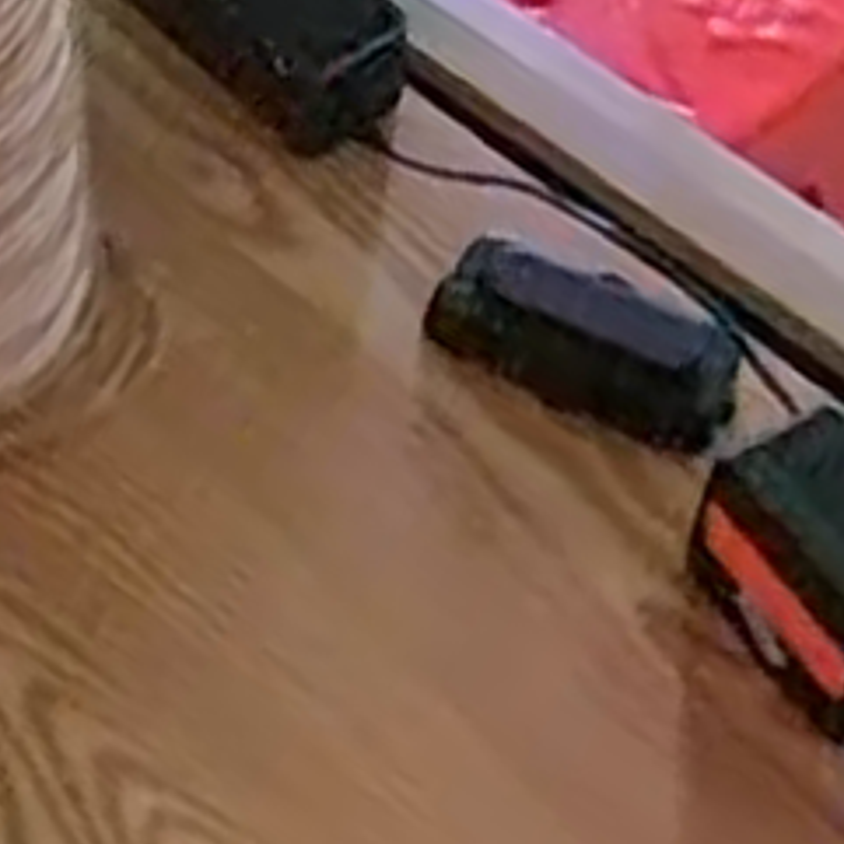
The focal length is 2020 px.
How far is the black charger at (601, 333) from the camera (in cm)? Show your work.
Opposite edges: (442, 276), (735, 412)
Physical span ≈ 11.6 cm
Span in the image = √((735 − 442)² + (412 − 276)²) = 323 px
Distance = focal length × physical span ÷ span in the image = 2020 × 11.6 ÷ 323 = 72.5 cm
